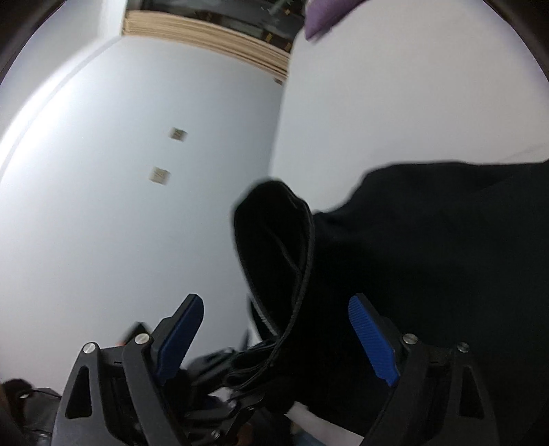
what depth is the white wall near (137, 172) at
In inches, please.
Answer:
44.9
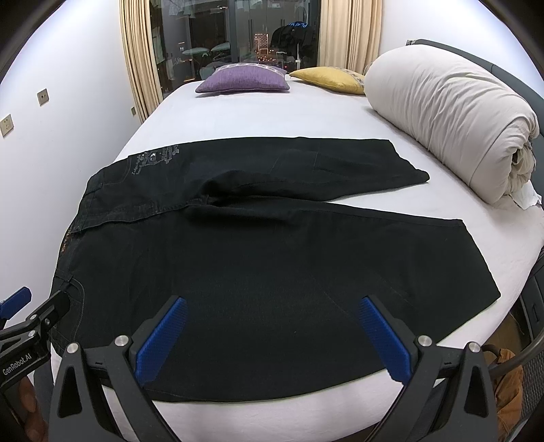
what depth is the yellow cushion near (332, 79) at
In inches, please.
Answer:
32.3
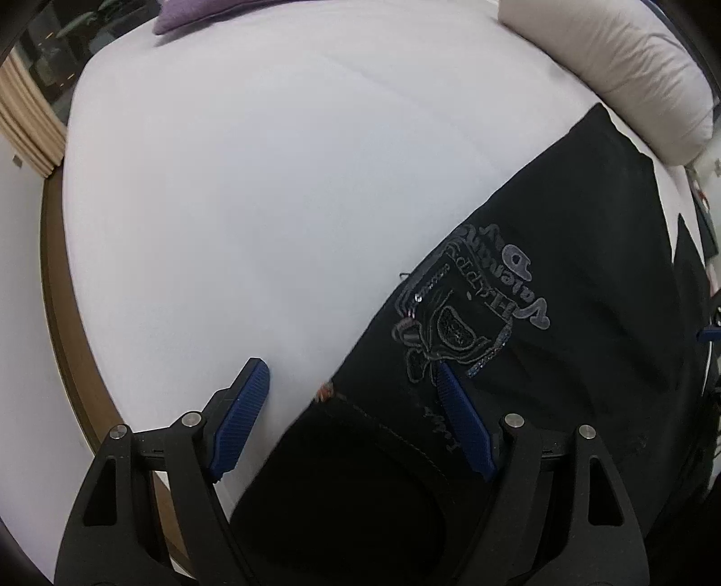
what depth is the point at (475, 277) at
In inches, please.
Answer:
5.9
